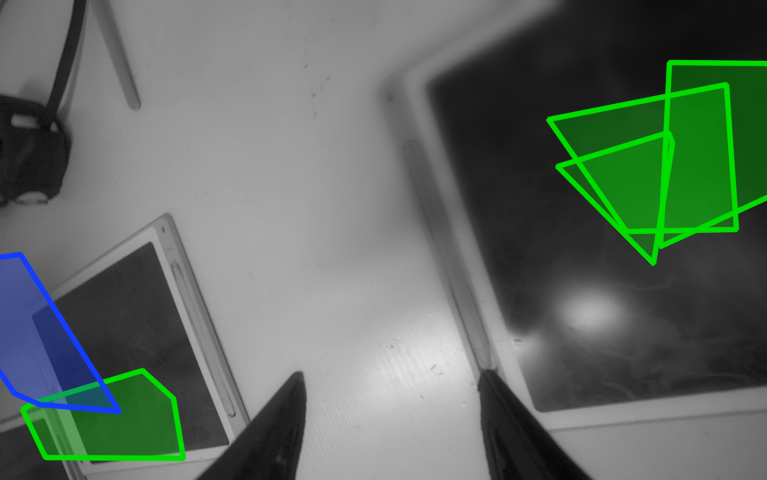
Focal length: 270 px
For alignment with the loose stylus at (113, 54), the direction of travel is left.
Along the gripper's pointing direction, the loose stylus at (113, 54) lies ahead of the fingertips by 18.4 cm.
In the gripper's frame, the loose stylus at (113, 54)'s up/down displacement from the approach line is 11.3 cm up.
